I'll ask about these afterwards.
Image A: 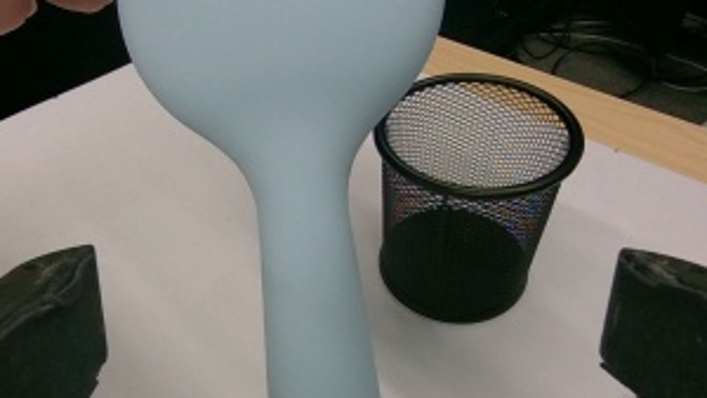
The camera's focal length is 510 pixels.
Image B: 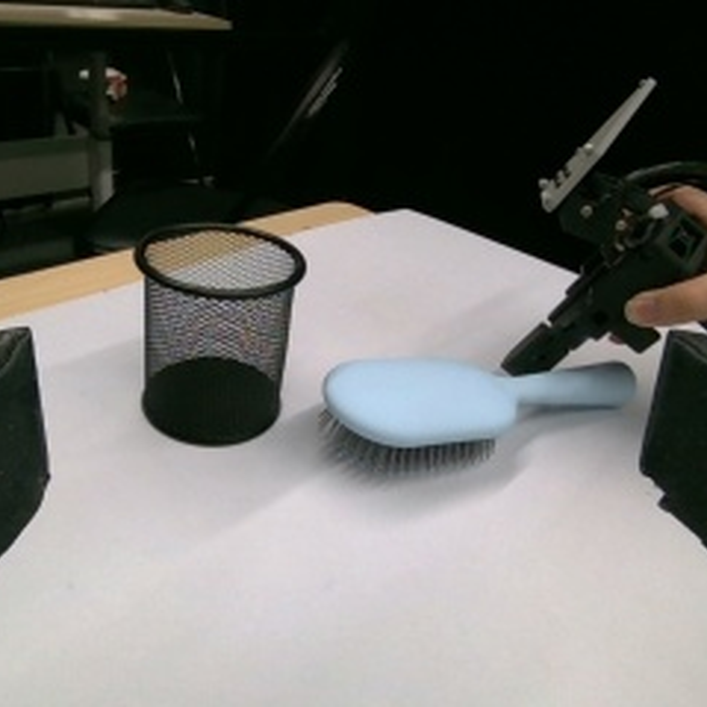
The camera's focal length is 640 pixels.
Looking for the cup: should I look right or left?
left
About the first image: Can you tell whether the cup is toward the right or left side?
right
